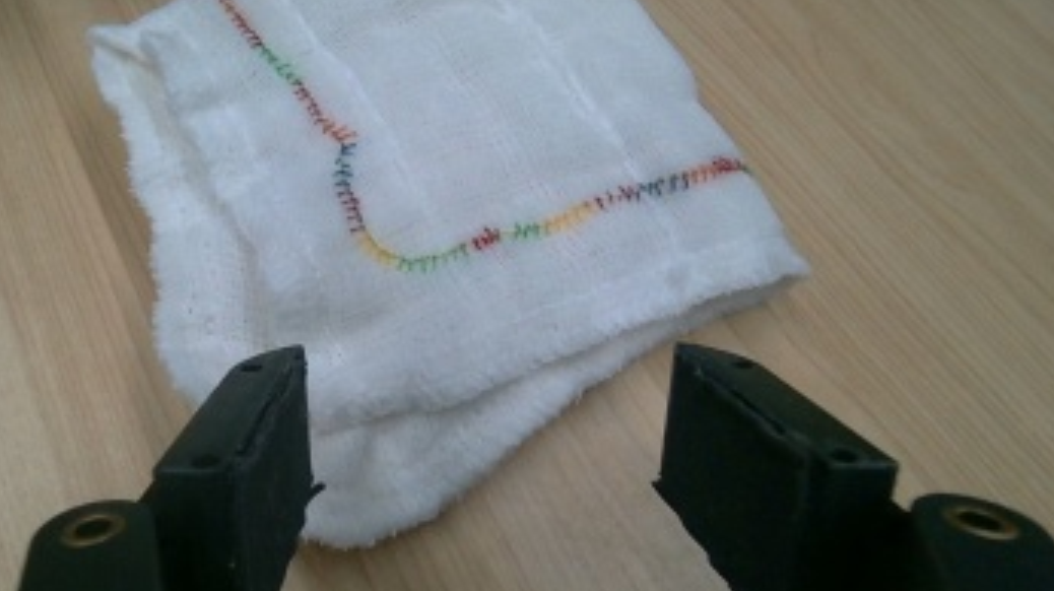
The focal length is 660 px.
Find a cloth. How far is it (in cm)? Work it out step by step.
Location: (452, 199)
Edge pixels: (156, 337), (660, 34)
Size in the image = sqrt((660 - 156)**2 + (337 - 34)**2) = 588 px
Actual size ~ 14.2 cm
Depth = focal length * actual size / size in the image = 660 * 14.2 / 588 = 15.9 cm
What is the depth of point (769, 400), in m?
0.080
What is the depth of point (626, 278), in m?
0.153
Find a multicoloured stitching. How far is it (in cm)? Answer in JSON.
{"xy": [677, 184], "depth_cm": 15.6}
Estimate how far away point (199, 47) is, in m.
0.157
